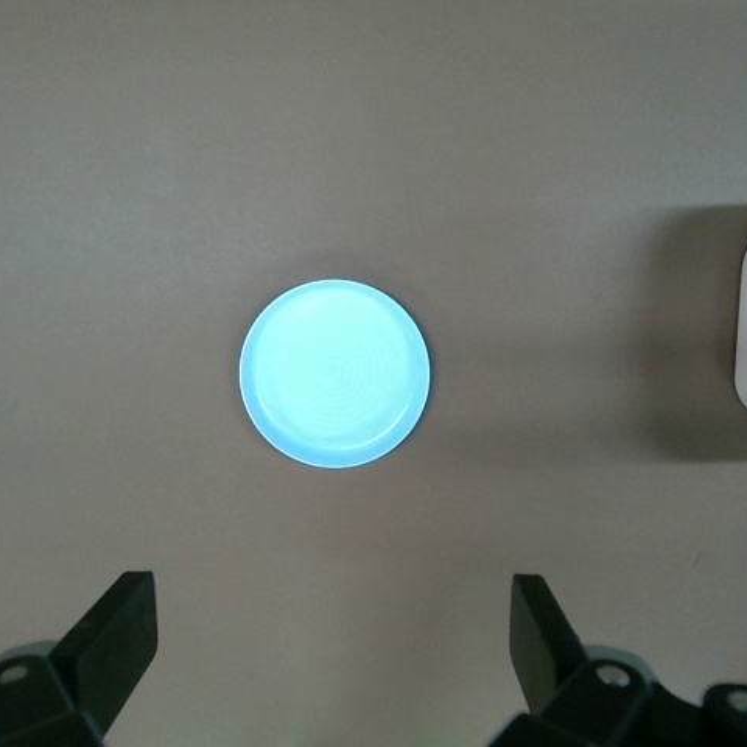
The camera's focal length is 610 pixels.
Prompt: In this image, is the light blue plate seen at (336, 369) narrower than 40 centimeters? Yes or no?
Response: yes

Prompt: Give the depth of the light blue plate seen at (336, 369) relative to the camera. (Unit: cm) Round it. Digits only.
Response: 60

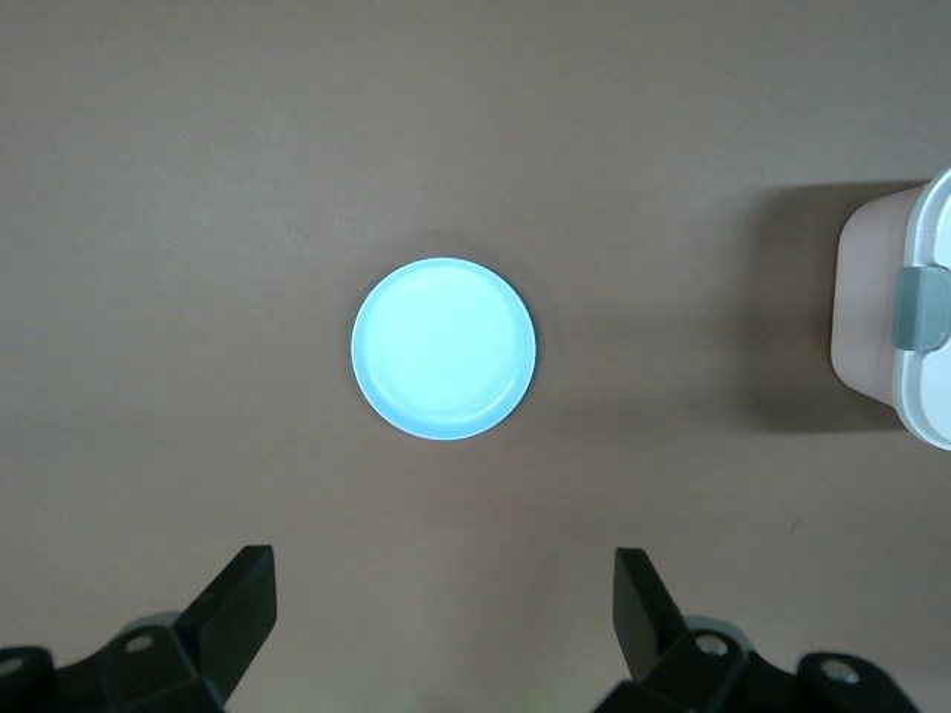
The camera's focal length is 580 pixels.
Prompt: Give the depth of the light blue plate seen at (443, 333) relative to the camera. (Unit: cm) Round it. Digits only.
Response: 59

